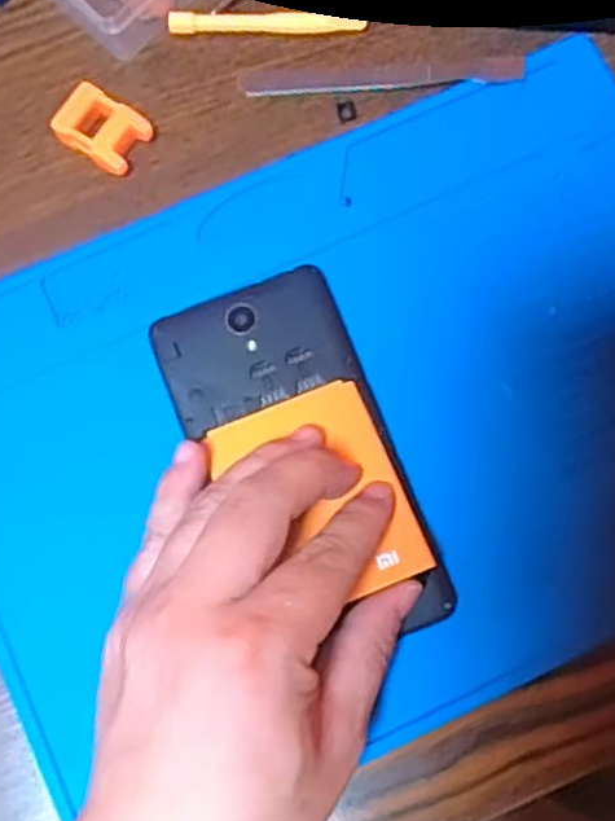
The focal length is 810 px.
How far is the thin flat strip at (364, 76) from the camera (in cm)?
34.1
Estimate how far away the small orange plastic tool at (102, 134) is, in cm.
33.3
